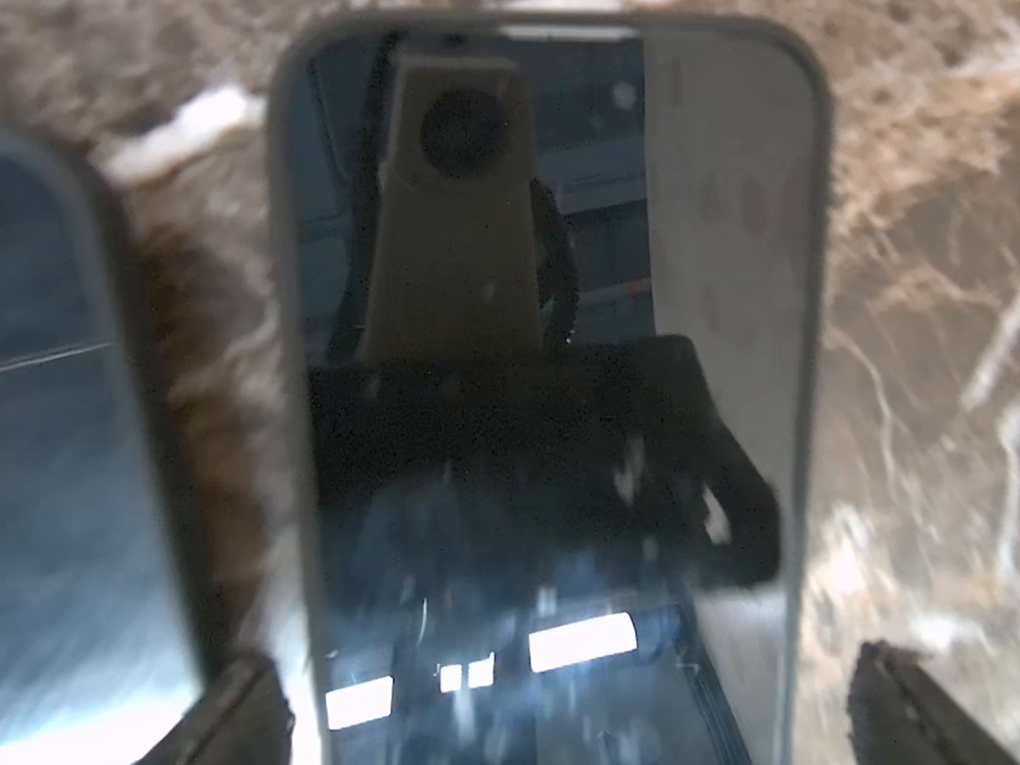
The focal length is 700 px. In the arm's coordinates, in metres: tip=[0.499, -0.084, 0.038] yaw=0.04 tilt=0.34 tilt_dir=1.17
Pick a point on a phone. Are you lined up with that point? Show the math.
Phone: pixel (547, 186)
Spot straight below the gripper: (546, 607)
Gap right in the image ≈ 0.001 m
Gap up in the image ≈ 0.062 m
Image right, in the arm's axes = (cos(yaw), sin(yaw)) = (cos(0.04), sin(0.04)) = (0.999, 0.040)
Image up, in the arm's axes = (-sin(yaw), cos(yaw)) = (-0.040, 0.999)
Move = gap right × image right + gap up × image up = 0.001 × (0.999, 0.040) + 0.062 × (-0.040, 0.999) = (-0.001, 0.062) m
Target = tip + move = (0.499, -0.084) + (-0.001, 0.062) = (0.498, -0.022) m
Distance to move = √((-0.001)² + 0.062²) = 0.062 m
Lined up (within 0.02 m)? 0.062 ≥ 0.02, so no
